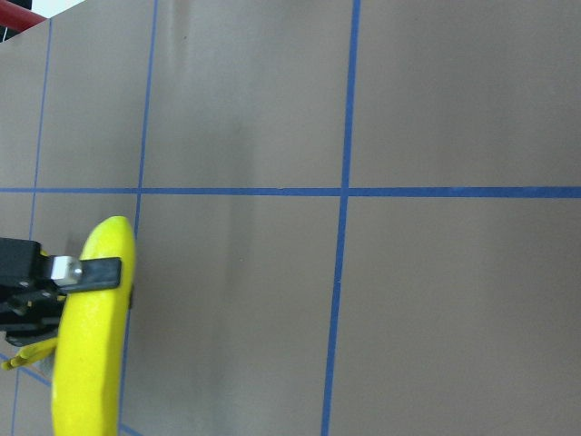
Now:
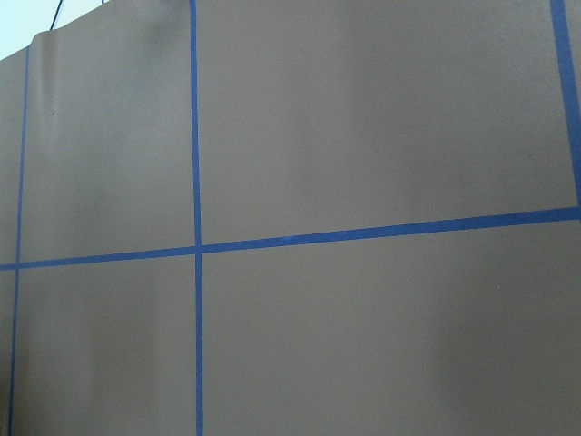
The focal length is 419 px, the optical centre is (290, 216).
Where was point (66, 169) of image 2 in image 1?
[198, 97]
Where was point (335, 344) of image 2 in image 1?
[506, 308]
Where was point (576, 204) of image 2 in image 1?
out of view
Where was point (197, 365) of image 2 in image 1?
[334, 308]
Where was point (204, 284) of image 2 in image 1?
[350, 229]
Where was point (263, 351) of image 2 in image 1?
[415, 303]
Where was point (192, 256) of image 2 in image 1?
[338, 198]
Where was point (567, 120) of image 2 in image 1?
out of view
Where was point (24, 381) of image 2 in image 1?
[144, 300]
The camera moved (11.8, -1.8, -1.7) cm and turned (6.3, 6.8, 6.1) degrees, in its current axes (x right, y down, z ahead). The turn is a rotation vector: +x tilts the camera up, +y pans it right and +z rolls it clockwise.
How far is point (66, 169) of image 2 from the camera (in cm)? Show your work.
Same point in image 1: (198, 97)
Lens distortion: small
Corrected for the turn = (198, 97) rotated by (-6.3, -6.8, -6.1) degrees = (137, 155)
Parallax in x = 137 - 66 = 71 px
Pixels from centre = 137 - 290 = -153 px
Depth = (focal length * move right - pixels from centre * move ahead) / parallax = (419 * 11.8 - (-153) * (-1.7)) / 71 = (4944.2 - 260.1) / 71 = 4684.1 / 71 = 66.0 cm
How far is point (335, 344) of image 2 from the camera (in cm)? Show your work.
Same point in image 1: (506, 308)
Lens distortion: small
Corrected for the turn = (506, 308) rotated by (-6.3, -6.8, -6.1) degrees = (462, 331)
Parallax in x = 462 - 335 = 127 px
Pixels from centre = 462 - 290 = 172 px
Depth = (focal length * move right - pixels from centre * move ahead) / parallax = (419 * 11.8 - 172 * (-1.7)) / 127 = (4944.2 - (-292.4)) / 127 = 5236.6 / 127 = 41.2 cm
